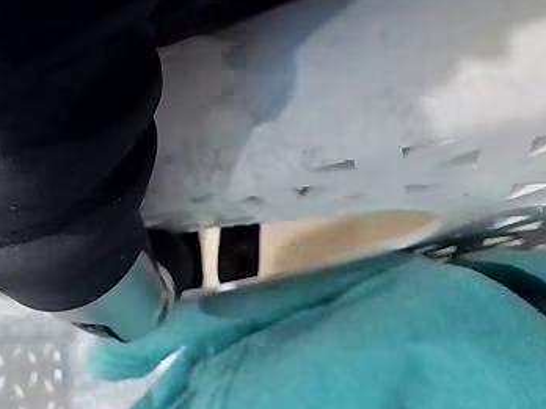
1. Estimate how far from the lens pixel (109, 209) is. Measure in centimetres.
6.3 cm.
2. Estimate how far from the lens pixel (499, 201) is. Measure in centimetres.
11.3 cm.
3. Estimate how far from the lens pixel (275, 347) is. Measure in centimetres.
12.5 cm.
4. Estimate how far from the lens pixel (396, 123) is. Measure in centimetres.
7.8 cm.
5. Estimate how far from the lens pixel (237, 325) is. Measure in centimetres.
13.6 cm.
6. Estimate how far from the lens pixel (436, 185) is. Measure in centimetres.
9.3 cm.
